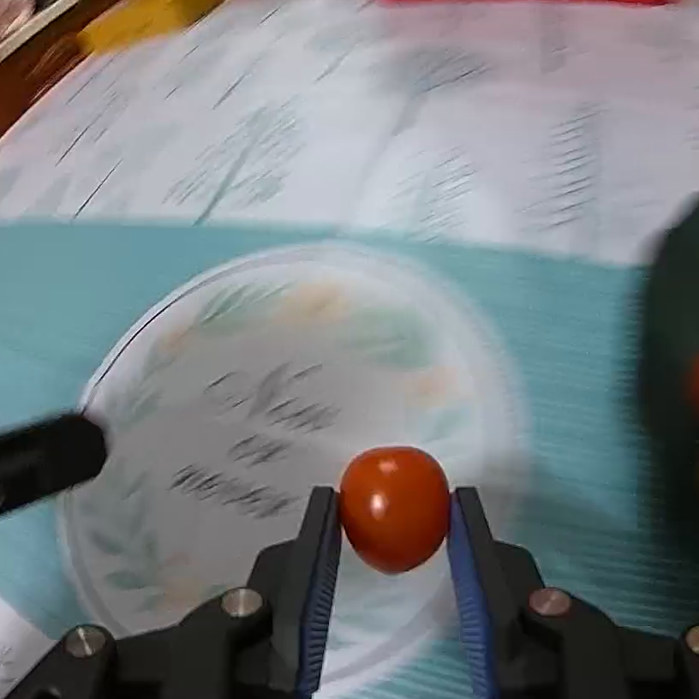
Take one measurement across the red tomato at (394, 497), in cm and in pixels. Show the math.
Actual span ≈ 3.0 cm
Edges: (392, 446), (398, 574)
Span in pixels = √((398 - 392)² + (574 - 446)²) = 128 px
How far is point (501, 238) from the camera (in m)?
0.235
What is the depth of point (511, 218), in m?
0.241
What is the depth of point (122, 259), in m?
0.278
